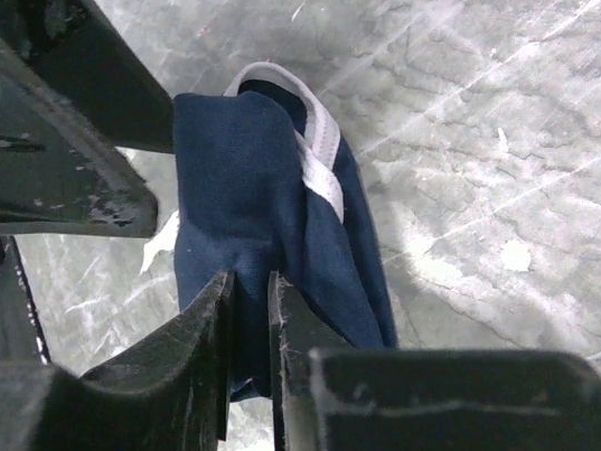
[request] Report the depth value at point 489,251.
[reply] ~12.7 centimeters.
[request] Who is nearer to the camera, point 527,196 or point 293,63?
[reply] Point 527,196.
[request] farther from camera: point 256,15 or point 316,160?
[reply] Point 256,15.
[request] Point 105,25: less than 40 centimeters from camera? Answer yes or no.
[reply] Yes.
[request] I'm wondering how far point 293,63 is from point 316,160.
[reply] ~4.9 centimeters.
[request] Can you tell if point 109,64 is more than 8 centimeters away from the camera? Answer yes or no.
[reply] Yes.
[request] Compute the norm of the vector from point 527,196 to point 489,251.
[reply] ~1.6 centimeters.
